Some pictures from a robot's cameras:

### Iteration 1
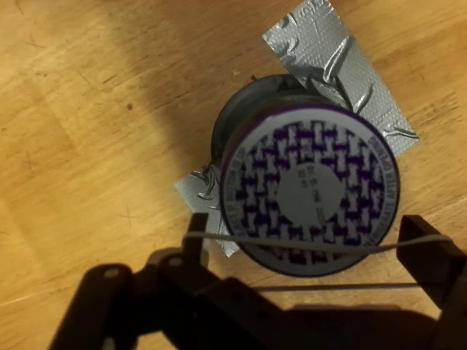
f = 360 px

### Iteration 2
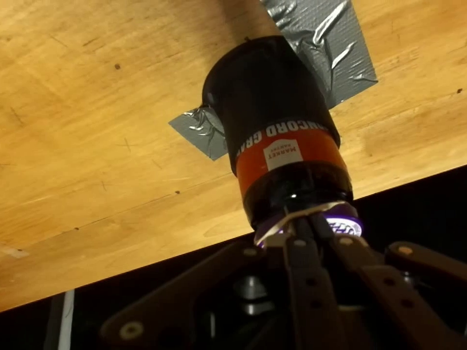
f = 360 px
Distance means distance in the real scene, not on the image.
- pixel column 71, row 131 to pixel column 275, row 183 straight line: 19.0 centimeters
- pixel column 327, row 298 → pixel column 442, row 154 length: 40.9 centimeters
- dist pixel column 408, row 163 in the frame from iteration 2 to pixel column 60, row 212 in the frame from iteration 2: 41.1 centimeters
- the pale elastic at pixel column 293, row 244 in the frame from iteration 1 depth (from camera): 12.7 centimeters
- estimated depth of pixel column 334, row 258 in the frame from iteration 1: 13.1 centimeters
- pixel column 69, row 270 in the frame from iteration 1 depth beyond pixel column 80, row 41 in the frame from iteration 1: 4.1 centimeters
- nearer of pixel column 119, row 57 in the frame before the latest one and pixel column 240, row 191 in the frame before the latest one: pixel column 240, row 191 in the frame before the latest one
